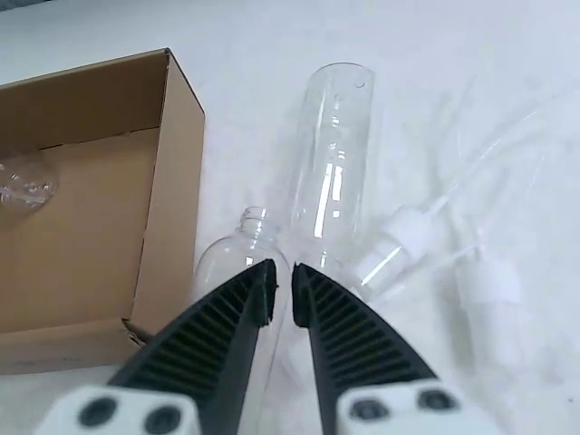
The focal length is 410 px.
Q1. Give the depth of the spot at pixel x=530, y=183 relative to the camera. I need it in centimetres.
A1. around 21.3 centimetres

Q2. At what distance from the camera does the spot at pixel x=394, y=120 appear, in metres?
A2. around 0.252 metres

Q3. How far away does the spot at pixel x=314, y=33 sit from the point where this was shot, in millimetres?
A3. around 311 millimetres

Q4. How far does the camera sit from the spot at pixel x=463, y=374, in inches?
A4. around 6.7 inches

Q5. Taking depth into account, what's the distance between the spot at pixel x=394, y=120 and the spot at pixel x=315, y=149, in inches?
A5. around 2.1 inches

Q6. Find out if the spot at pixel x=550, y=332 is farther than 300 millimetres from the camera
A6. no

